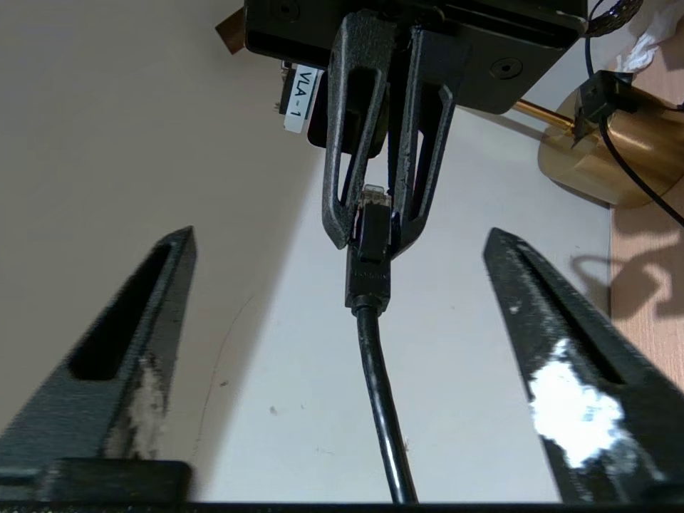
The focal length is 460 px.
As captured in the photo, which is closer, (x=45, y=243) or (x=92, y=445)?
(x=92, y=445)

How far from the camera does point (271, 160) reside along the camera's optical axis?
0.46 metres

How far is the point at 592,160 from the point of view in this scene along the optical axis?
1.722 feet

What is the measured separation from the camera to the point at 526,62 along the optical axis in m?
0.17

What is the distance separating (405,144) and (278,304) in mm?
284

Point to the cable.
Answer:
[375,363]

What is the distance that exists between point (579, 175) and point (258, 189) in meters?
0.36

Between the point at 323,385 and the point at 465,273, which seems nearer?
the point at 323,385

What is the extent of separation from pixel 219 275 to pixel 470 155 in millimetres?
332

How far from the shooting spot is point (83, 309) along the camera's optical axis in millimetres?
341

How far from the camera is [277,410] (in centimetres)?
36.8

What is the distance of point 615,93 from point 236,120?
390 millimetres

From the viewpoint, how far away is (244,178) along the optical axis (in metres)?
0.44

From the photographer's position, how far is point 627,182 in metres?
0.53

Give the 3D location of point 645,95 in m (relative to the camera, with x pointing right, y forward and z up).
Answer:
(0.321, 0.528, 0.172)

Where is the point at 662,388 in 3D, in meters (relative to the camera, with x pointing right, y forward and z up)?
(0.049, 0.076, -0.021)

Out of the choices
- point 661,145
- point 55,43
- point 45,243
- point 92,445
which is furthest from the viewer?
point 661,145

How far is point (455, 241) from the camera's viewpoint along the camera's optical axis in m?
0.50
